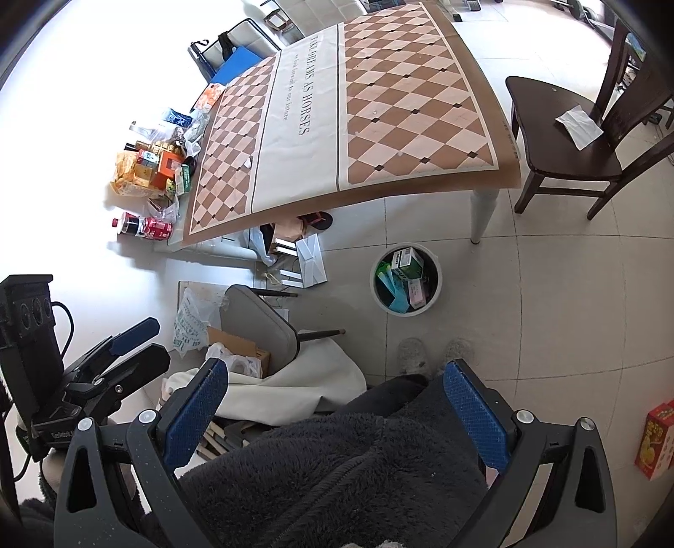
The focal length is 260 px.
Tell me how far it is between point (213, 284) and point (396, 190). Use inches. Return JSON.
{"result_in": 38.2}
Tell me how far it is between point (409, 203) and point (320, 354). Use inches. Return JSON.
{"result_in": 30.3}
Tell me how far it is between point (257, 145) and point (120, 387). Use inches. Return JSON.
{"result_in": 25.6}
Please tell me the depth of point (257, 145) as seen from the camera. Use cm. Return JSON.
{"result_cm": 58.9}
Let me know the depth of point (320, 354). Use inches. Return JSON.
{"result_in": 38.7}
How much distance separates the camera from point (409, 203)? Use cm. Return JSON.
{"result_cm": 112.6}
